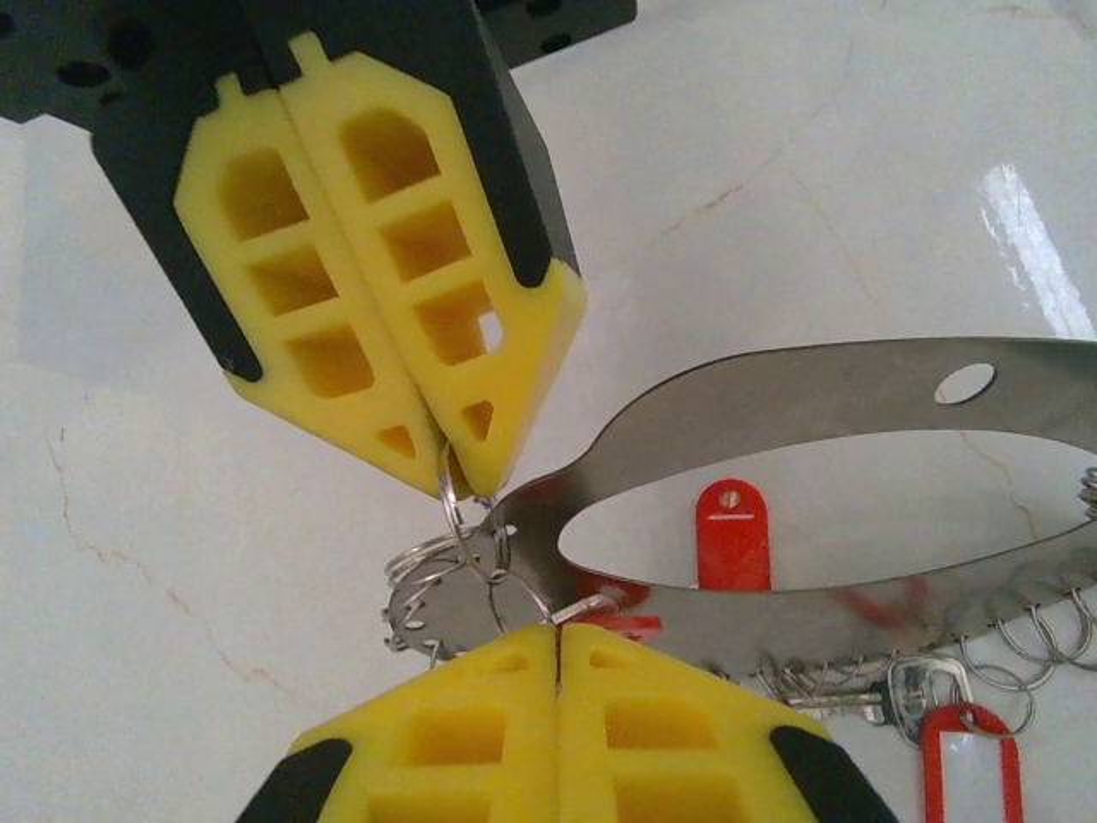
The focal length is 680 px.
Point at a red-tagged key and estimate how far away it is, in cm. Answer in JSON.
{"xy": [732, 522], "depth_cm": 21.0}
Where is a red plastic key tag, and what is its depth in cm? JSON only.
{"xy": [969, 770], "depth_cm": 17.7}
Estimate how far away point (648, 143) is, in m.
0.257
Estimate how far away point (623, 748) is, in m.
0.072
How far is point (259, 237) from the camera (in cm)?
8.9
